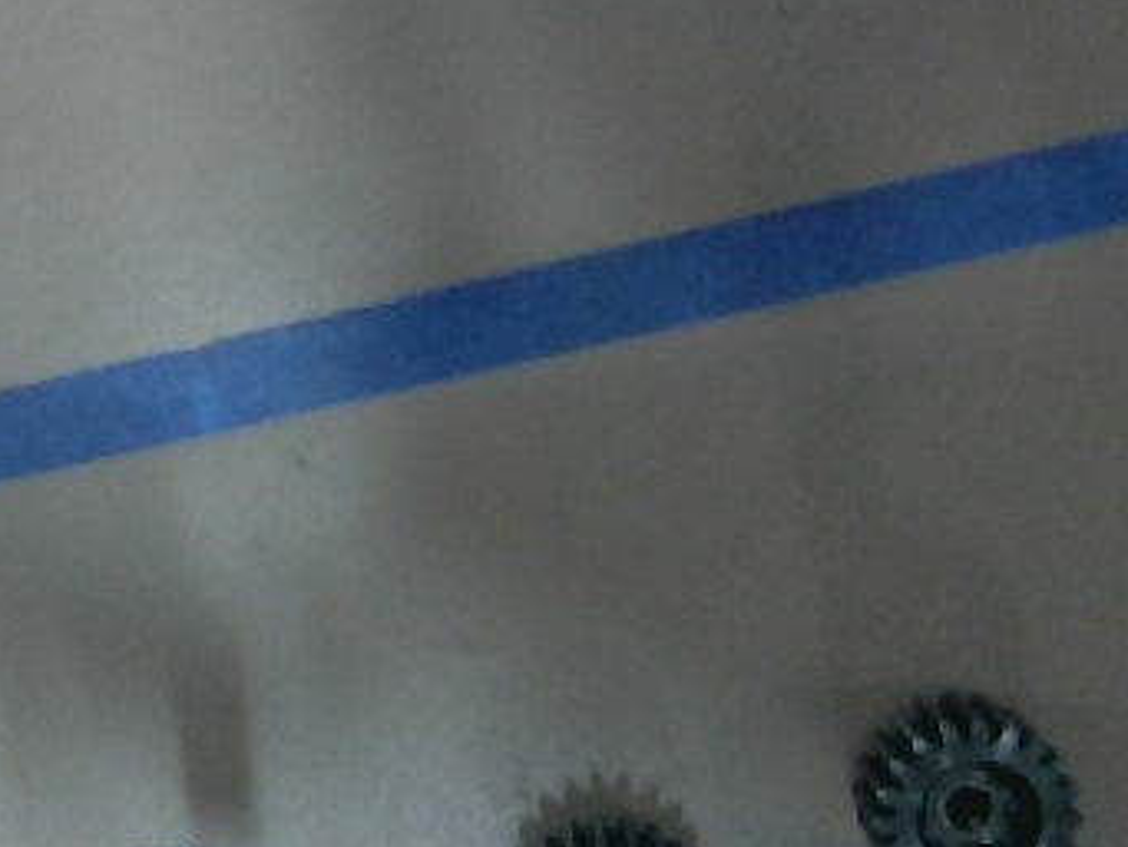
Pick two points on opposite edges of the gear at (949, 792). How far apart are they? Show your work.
True span: about 2.3 cm
Edge pixels: (857, 809), (1065, 771)
Apparent span = sqrt((1065 - 857)^2 + (809 - 771)^2) = 211 px
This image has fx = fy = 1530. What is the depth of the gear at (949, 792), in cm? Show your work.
Distance from the camera = focal length * true span / apparent span = 1530 * 2.3 / 211 = 16.7 cm
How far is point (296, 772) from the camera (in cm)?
17.1
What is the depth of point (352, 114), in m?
0.17
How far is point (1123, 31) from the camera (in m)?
0.16
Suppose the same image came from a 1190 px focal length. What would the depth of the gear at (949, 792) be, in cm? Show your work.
Distance from the camera = focal length * true span / apparent span = 1190 * 2.3 / 211 = 13.0 cm
